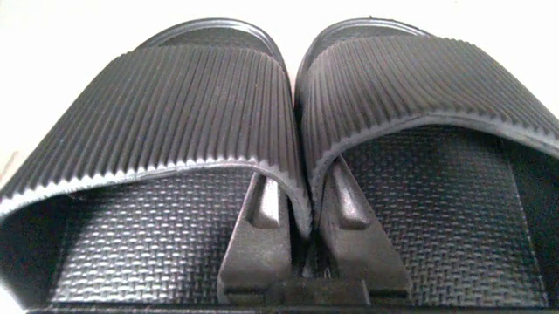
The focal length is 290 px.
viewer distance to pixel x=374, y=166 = 10.0 cm
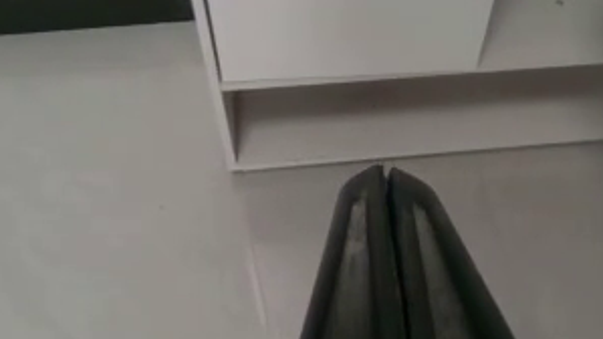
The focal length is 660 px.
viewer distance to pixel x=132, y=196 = 77.2 cm
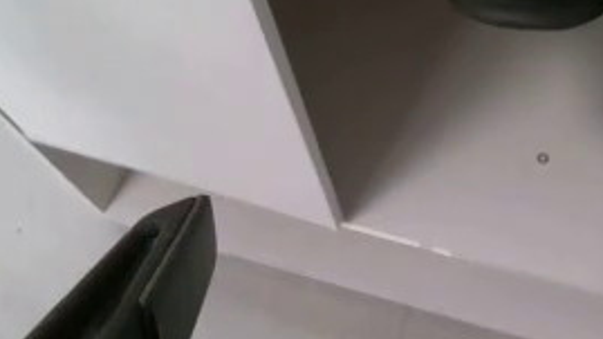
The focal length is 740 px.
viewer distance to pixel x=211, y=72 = 39.6 cm
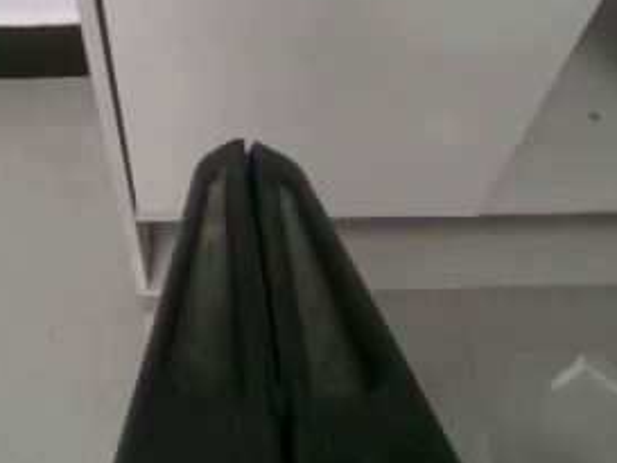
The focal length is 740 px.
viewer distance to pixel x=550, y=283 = 71.8 cm
